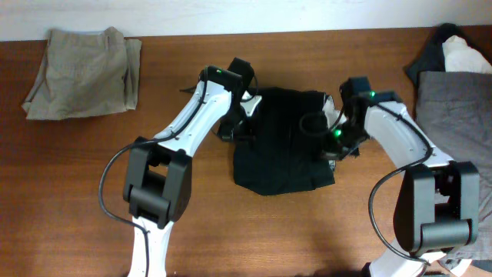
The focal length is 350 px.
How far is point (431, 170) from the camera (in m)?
0.484
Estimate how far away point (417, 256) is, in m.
0.507
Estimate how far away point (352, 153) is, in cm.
80.5
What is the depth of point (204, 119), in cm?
58.1
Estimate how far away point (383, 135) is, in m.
0.594
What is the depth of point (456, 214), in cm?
48.4
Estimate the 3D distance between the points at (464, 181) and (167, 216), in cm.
42.4
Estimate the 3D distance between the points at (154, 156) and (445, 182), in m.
0.434
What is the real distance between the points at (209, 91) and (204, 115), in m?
0.059
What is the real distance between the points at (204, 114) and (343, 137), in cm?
33.0
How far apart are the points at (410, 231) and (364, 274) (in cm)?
28.1
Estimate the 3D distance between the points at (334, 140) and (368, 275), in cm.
28.6
